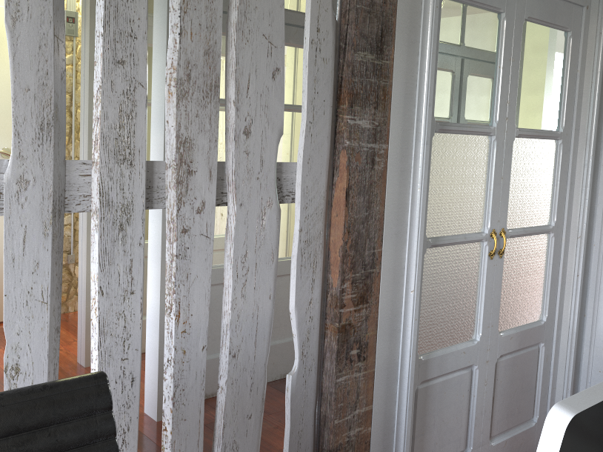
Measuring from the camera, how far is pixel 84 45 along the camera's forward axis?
12.5ft

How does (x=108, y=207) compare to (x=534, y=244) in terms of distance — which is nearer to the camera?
(x=108, y=207)

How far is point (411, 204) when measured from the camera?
2.14 m

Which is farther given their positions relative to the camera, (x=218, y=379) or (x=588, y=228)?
(x=588, y=228)

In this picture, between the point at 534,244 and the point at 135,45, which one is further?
the point at 534,244

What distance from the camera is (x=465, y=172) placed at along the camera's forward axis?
7.95ft

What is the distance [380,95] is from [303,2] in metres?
3.09

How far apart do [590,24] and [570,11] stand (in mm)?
154

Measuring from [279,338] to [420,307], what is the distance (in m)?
1.76

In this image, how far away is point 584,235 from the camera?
2912 millimetres

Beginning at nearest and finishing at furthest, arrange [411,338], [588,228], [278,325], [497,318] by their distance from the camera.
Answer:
[411,338]
[497,318]
[588,228]
[278,325]

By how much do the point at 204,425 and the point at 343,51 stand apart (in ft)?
7.08

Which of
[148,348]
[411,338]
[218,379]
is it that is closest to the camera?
[218,379]

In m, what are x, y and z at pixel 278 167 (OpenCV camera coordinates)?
(-0.07, -0.17, 1.85)

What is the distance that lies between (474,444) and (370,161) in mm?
1373

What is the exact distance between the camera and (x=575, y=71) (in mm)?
2812

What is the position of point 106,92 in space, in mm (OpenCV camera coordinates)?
(-441, -301, 1488)

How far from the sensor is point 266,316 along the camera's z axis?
188cm

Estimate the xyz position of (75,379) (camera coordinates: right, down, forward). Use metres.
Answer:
(-0.41, 0.28, 1.20)

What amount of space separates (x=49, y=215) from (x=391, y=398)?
1.30 metres

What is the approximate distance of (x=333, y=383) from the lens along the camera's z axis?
2.04 meters

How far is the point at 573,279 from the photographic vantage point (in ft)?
9.68

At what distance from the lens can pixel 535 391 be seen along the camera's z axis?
9.79 ft
